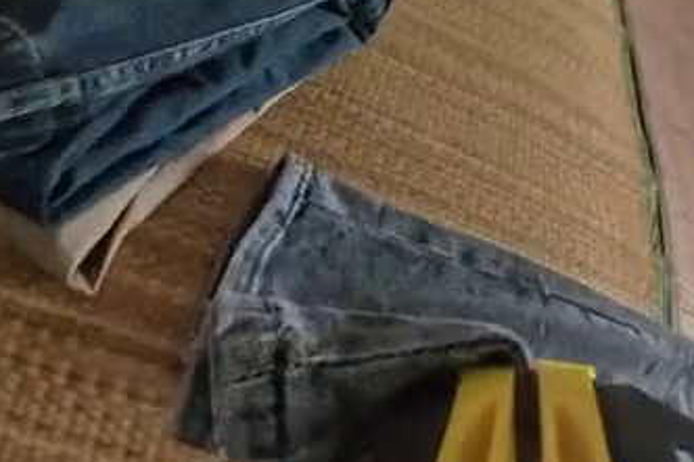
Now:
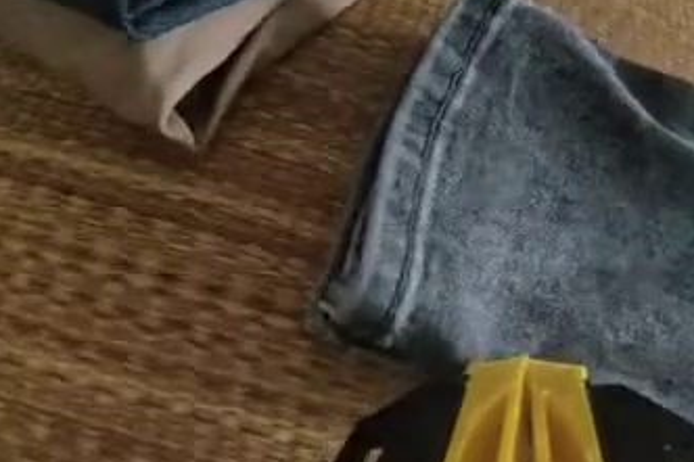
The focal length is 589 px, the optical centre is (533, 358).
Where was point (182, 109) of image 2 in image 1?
[82, 268]
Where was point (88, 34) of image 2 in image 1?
[20, 222]
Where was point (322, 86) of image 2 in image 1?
[176, 237]
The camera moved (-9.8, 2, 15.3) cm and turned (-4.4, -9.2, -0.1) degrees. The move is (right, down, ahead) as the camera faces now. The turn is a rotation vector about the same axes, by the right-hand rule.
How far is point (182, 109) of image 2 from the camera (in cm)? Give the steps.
In image 1: (82, 268)
Lens distortion: too large to triangulate
Depth ≈ 23.0 cm
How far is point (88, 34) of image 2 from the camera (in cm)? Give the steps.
In image 1: (20, 222)
Lens distortion: too large to triangulate
Depth ≈ 18.8 cm
